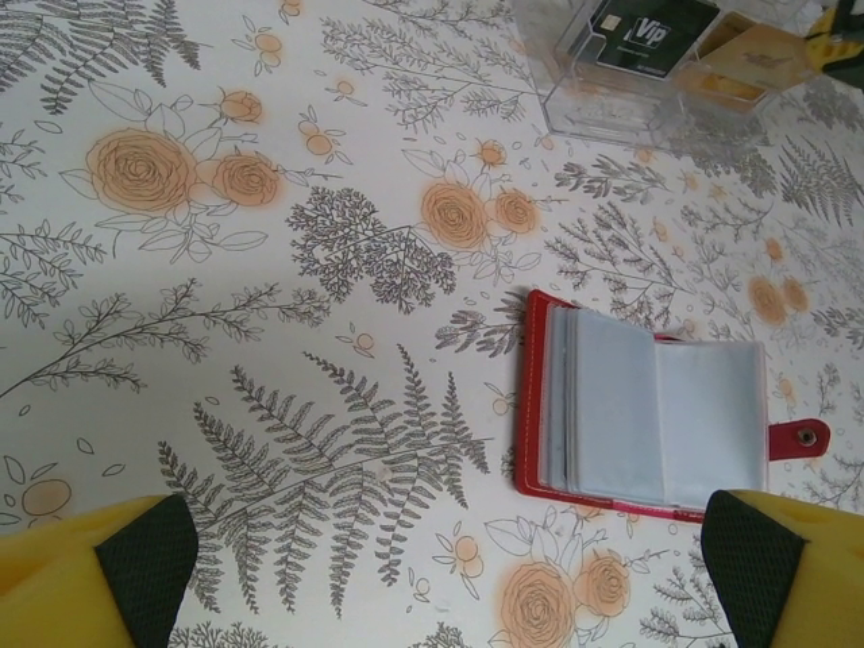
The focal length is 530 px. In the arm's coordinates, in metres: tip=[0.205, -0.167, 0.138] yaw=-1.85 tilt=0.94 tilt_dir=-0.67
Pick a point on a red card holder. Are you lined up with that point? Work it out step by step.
Red card holder: pixel (799, 439)
Going straight down, the gripper lands at: (294, 531)
Error right in the image: about 0.274 m
Error up in the image: about 0.046 m
Image right, in the arm's axes = (cos(yaw), sin(yaw)) = (cos(-1.85), sin(-1.85)) = (-0.276, -0.961)
Image up, in the arm's axes = (-sin(yaw), cos(yaw)) = (0.961, -0.276)
Move = error right * image right + error up * image up = 0.274 * (-0.276, -0.961) + 0.046 * (0.961, -0.276) = (-0.031, -0.276) m
New position = tip + move = (0.205, -0.167) + (-0.031, -0.276) = (0.174, -0.443) m
Distance to move = sqrt((-0.031)^2 + (-0.276)^2) = 0.278 m
Lined up (within 0.02 m)? 0.278 >= 0.02, so no
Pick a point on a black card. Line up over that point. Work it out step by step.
Black card: pixel (650, 34)
Going straight down, the gripper lands at: (294, 531)
Error right in the image: about 0.184 m
Error up in the image: about 0.293 m
Image right, in the arm's axes = (cos(yaw), sin(yaw)) = (cos(-1.85), sin(-1.85)) = (-0.276, -0.961)
Image up, in the arm's axes = (-sin(yaw), cos(yaw)) = (0.961, -0.276)
Move = error right * image right + error up * image up = 0.184 * (-0.276, -0.961) + 0.293 * (0.961, -0.276) = (0.231, -0.258) m
New position = tip + move = (0.205, -0.167) + (0.231, -0.258) = (0.436, -0.425) m
Distance to move = sqrt(0.231^2 + (-0.258)^2) = 0.346 m
Lined up before the move (within 0.02 m)? 0.346 >= 0.02, so no
